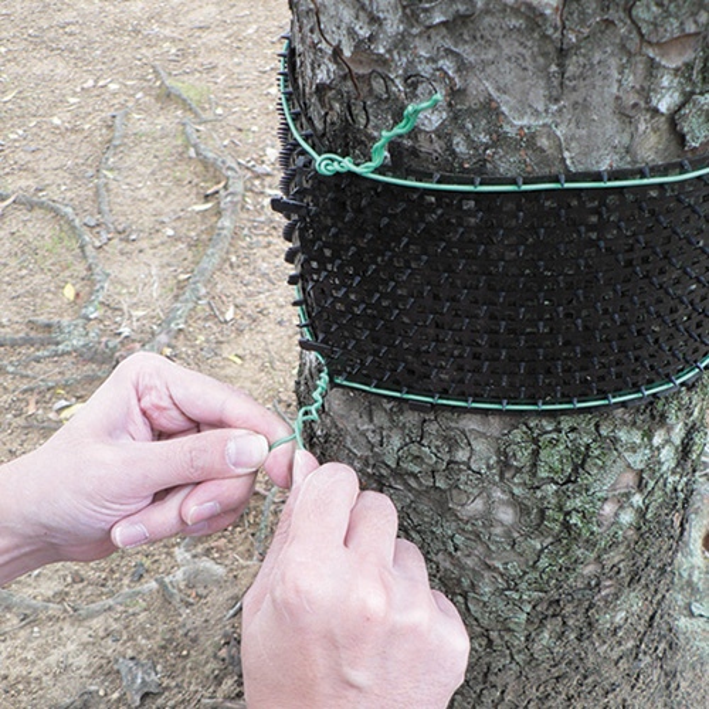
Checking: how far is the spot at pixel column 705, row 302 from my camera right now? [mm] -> 526 millimetres.
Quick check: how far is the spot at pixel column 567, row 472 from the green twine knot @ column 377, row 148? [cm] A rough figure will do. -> 20 centimetres.
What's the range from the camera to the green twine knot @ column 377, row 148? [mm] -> 478 millimetres.
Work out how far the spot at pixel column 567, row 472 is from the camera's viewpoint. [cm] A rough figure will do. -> 57 centimetres.
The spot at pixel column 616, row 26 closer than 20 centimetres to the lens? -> No.
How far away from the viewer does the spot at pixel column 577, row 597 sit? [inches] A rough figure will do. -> 24 inches.
